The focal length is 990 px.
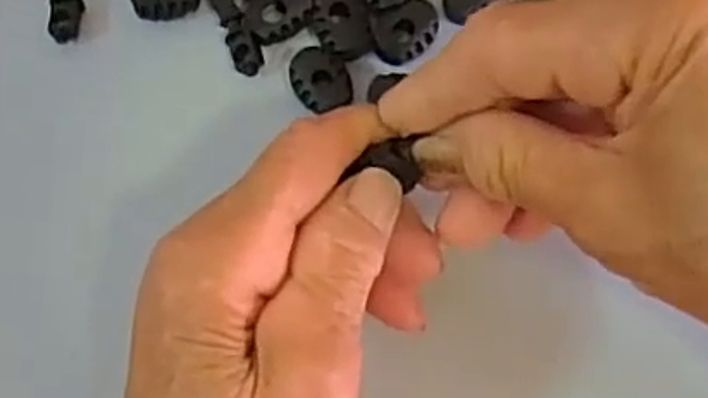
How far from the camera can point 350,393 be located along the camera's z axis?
0.766ft

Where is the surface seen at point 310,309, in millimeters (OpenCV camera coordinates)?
(-10, 25, 230)

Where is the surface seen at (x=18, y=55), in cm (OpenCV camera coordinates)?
(-10.6, -4.5, 30.8)

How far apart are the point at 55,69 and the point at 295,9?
0.254 feet

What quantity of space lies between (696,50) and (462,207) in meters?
0.08

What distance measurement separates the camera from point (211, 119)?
0.30 metres

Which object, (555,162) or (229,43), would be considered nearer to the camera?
(555,162)

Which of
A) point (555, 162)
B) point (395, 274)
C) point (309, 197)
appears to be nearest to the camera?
point (555, 162)

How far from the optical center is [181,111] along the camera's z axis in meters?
0.30

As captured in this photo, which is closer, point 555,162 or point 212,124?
point 555,162

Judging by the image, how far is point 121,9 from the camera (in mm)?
311

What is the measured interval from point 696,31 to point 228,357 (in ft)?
0.40

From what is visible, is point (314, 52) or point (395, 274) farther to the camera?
point (314, 52)

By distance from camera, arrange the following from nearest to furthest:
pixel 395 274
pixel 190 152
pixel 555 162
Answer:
pixel 555 162
pixel 395 274
pixel 190 152

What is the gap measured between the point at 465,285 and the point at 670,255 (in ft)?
0.30

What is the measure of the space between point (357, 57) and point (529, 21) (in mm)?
99

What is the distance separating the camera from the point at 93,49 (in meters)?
0.31

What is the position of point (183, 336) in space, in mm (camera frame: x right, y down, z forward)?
(-39, 31, 228)

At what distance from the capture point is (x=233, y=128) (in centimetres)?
29.8

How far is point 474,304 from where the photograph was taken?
28.2cm

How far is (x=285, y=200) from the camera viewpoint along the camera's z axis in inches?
9.36

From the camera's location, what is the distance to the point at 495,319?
0.28 meters
